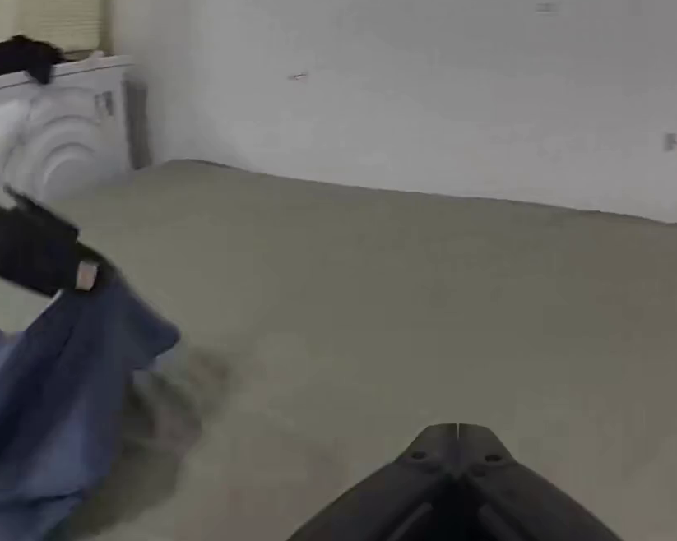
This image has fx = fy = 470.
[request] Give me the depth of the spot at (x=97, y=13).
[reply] 137.9 centimeters
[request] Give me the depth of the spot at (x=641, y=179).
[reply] 92.3 centimeters
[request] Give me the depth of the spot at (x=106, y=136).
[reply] 136.8 centimeters
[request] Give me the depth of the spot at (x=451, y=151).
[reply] 109.8 centimeters
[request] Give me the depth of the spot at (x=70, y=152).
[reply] 125.1 centimeters
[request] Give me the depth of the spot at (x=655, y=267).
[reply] 68.6 centimeters
